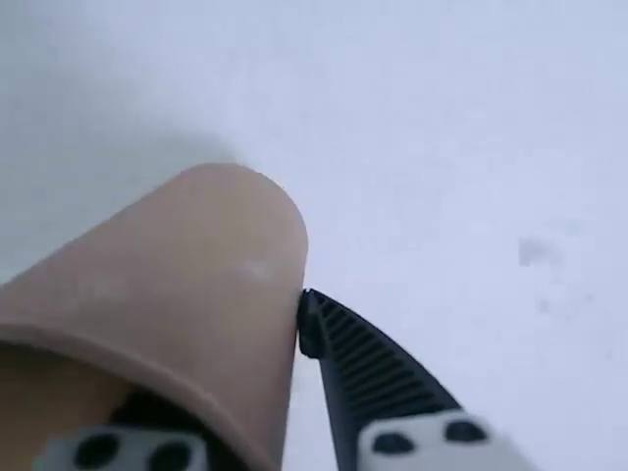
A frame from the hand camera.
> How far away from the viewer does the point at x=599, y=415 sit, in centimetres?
Approximately 21.3 centimetres
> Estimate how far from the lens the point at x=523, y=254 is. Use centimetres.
Approximately 18.7 centimetres
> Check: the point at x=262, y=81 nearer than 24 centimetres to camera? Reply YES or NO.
YES
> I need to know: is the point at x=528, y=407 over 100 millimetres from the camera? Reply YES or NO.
YES
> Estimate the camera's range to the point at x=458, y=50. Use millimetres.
Approximately 162 millimetres
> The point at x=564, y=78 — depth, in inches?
Approximately 6.5 inches
